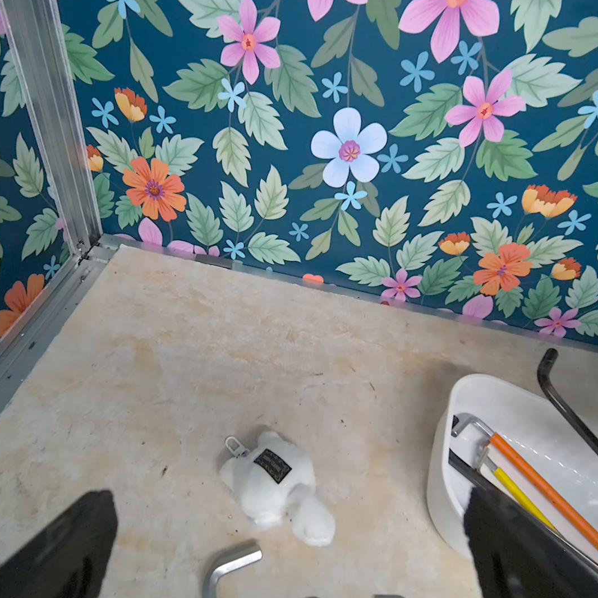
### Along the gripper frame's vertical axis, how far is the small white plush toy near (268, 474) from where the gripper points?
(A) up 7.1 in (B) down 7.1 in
(B) down 7.1 in

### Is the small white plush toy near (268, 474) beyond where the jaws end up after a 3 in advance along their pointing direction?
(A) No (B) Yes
(B) Yes

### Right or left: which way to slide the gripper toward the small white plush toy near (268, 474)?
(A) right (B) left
(B) left

